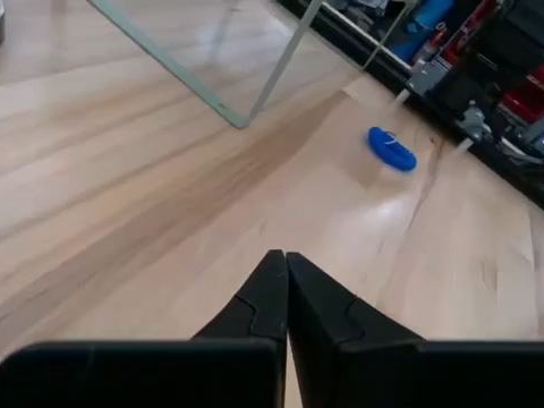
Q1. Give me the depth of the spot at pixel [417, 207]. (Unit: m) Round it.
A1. I'd say 0.35 m.

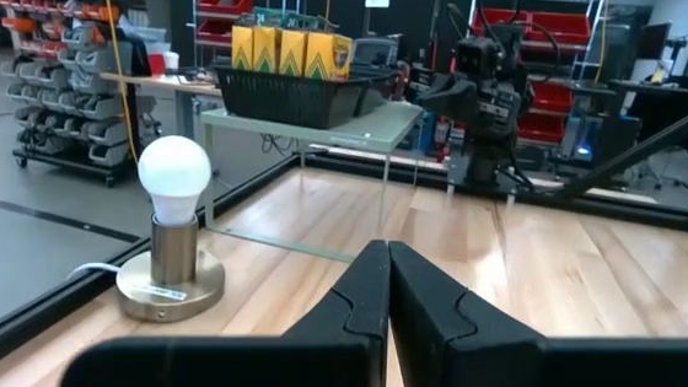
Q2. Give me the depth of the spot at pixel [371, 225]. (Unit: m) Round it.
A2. I'd say 0.58 m.

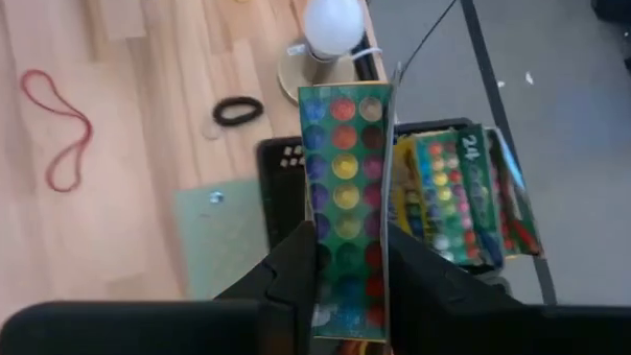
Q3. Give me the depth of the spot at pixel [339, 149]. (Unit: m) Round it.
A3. I'd say 0.09 m.

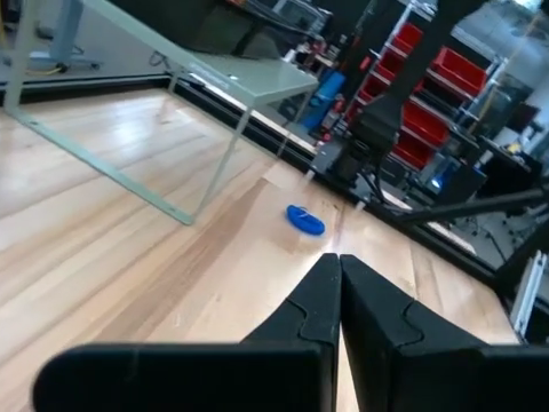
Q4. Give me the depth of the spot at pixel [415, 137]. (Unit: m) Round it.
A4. I'd say 3.64 m.

